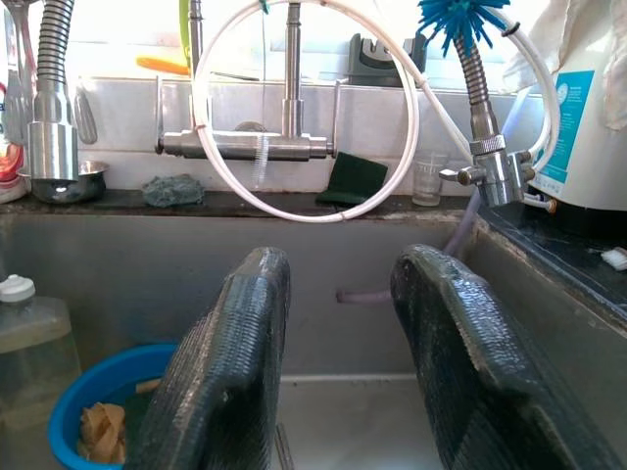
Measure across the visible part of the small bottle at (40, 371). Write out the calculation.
True size ≈ 13.9 cm
Edge pixels: (40, 297), (40, 424)
Size in pixels = 424 − 297 = 127 px
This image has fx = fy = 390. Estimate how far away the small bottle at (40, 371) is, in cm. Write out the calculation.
Distance = focal length × true size / size in pixels = 390 × 13.9 / 127 = 42.7 cm
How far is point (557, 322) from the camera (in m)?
0.294
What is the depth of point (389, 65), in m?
0.460
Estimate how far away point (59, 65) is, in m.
0.228
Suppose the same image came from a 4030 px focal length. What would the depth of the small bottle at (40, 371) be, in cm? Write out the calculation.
Distance = focal length × true size / size in pixels = 4030 × 13.9 / 127 = 441.1 cm
